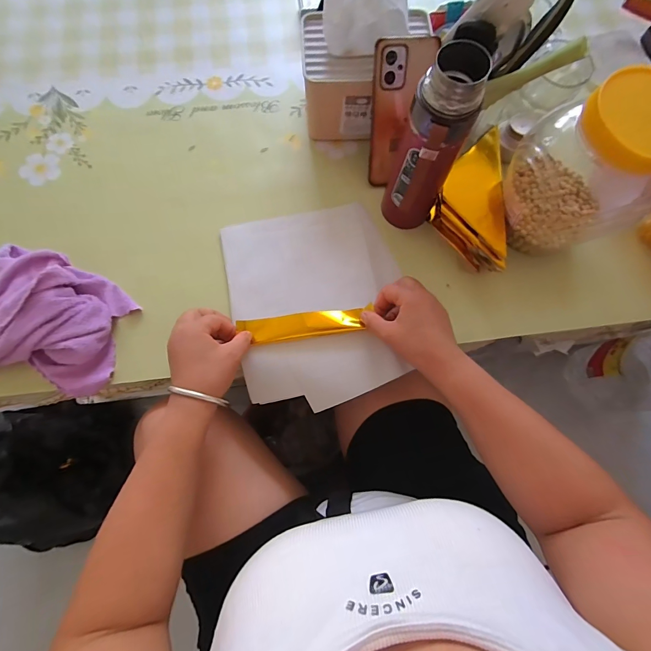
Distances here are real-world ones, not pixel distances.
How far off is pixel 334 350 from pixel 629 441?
949 millimetres

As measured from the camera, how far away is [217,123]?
0.534 meters

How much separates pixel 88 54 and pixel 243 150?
307 millimetres

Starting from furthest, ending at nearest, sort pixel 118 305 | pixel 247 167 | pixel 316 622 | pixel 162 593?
1. pixel 247 167
2. pixel 118 305
3. pixel 162 593
4. pixel 316 622

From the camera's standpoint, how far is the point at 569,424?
0.991 meters

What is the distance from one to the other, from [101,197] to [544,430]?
24.82 inches

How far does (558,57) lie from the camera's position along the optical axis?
0.377 metres

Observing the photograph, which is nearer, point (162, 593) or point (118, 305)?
point (162, 593)

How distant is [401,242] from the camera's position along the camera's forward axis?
0.490m

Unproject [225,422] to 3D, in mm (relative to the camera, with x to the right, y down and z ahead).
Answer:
(-134, 129, 470)

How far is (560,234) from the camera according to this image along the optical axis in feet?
1.459

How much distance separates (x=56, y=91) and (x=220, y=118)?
0.263 m

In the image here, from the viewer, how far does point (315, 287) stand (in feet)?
1.543

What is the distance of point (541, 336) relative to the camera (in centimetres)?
50.5

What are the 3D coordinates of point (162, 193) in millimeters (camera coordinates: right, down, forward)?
(-241, -195, 518)

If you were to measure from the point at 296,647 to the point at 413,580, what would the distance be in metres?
0.086

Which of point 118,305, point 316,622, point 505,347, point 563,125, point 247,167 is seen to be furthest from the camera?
point 505,347

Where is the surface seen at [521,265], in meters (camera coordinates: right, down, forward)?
(0.264, -0.081, 0.475)

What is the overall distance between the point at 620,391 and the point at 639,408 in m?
0.065

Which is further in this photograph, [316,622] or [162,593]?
[162,593]

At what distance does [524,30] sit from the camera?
0.423 m

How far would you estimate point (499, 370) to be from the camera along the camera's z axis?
105.8 centimetres

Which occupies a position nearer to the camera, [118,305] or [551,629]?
[551,629]
